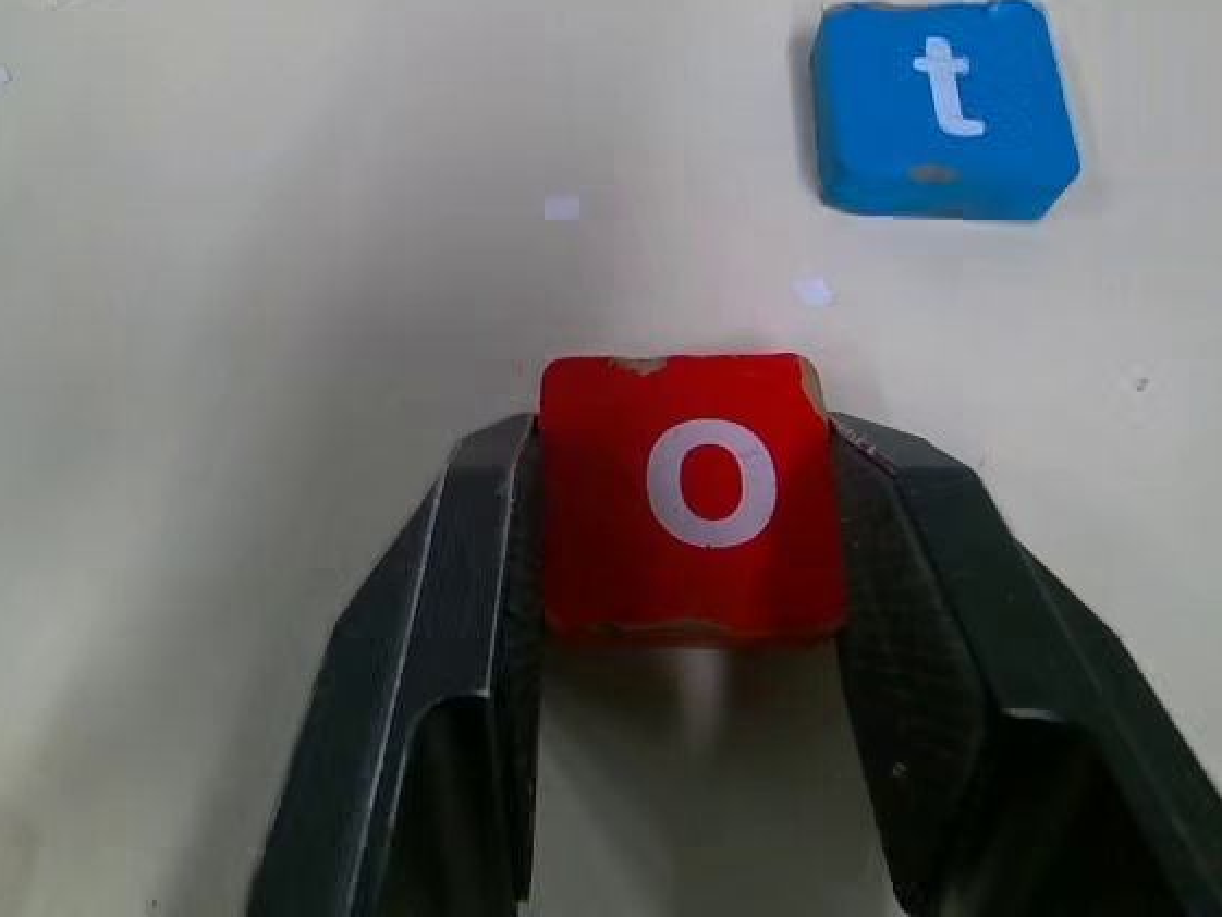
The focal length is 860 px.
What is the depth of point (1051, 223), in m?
0.124
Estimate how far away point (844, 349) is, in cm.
11.6
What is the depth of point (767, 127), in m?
0.134
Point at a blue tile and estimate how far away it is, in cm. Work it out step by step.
Location: (944, 120)
Edge pixels: (816, 115), (1067, 108)
Size in the image = sqrt((1067 - 816)**2 + (115 - 108)**2) = 251 px
Real size ~ 3.4 cm
Depth = focal length * real size / size in the image = 860 * 3.4 / 251 = 11.6 cm
